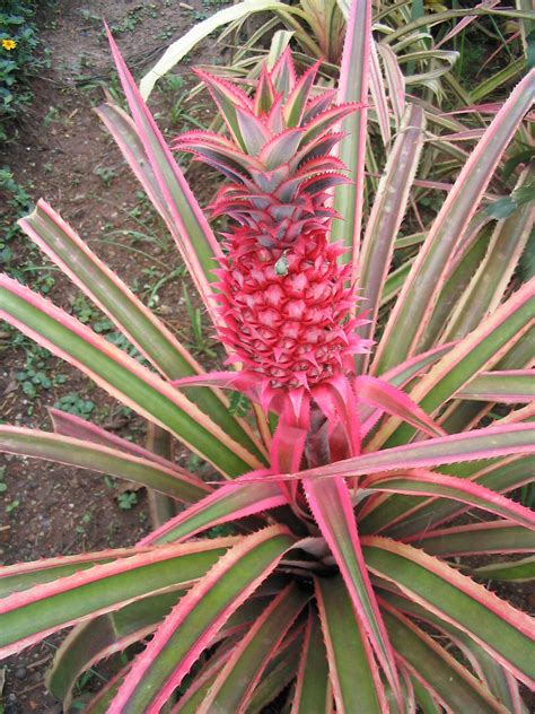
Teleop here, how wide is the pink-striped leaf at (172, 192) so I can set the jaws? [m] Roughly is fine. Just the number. 0.03
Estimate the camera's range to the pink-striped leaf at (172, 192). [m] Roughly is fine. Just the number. 0.75
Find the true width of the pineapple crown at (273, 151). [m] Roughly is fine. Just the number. 0.11
